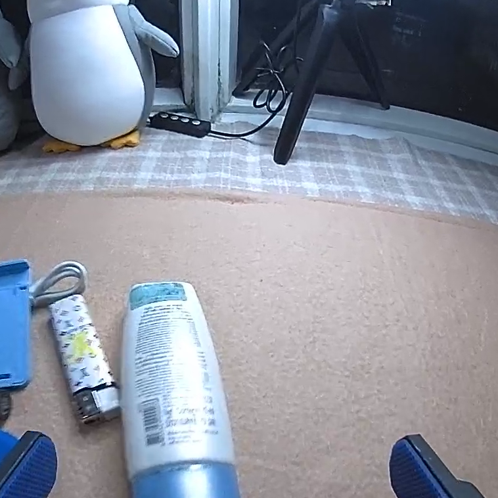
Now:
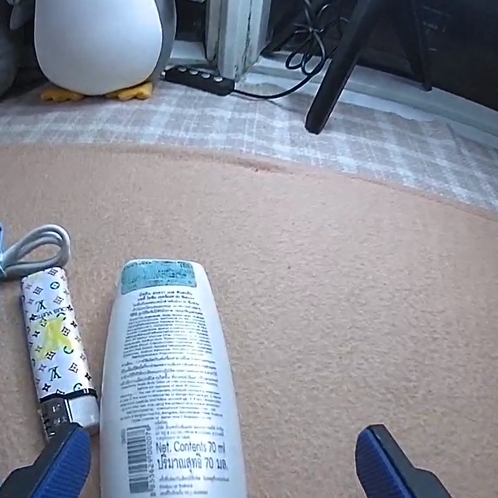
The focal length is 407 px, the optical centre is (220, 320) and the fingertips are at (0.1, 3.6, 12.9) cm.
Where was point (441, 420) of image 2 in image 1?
[393, 388]
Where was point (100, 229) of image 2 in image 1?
[108, 262]
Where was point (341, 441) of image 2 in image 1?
[309, 408]
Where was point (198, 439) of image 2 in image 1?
[193, 405]
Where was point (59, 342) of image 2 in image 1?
[85, 350]
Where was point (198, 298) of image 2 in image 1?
[189, 309]
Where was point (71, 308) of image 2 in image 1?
[92, 324]
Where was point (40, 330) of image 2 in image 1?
[69, 343]
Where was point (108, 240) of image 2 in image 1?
[116, 271]
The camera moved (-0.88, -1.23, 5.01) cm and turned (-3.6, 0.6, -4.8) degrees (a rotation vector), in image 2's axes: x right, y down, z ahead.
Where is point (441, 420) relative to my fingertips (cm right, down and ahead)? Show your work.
In image 1: (393, 388)
Lens distortion: too large to triangulate
Depth by eye ≈ 15.6 cm
Right of the camera ≈ 9.7 cm
Down from the camera ≈ 4.4 cm
Offset = (right, down, depth) − fingertips = (9.7, 4.4, 15.6) − (0.1, 3.6, 12.9) = (9.6, 0.8, 2.7) cm
Is that point where the fingertips would close? no
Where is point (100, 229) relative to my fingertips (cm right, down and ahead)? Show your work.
In image 1: (108, 262)
Lens distortion: small
Corrected for the turn = (108, 262) rotated by (3.6, -0.6, 4.8) degrees = (108, 226)
Disparity in x = 108 − 100 = 8 px, too small to triangulate
Depth by eye ≈ 20.6 cm
Right of the camera ≈ -6.4 cm
Down from the camera ≈ -4.8 cm
Offset = (right, down, depth) − fingertips = (-6.4, -4.8, 20.6) − (0.1, 3.6, 12.9) = (-6.5, -8.4, 7.7) cm
Is that point where the fingertips would close? no
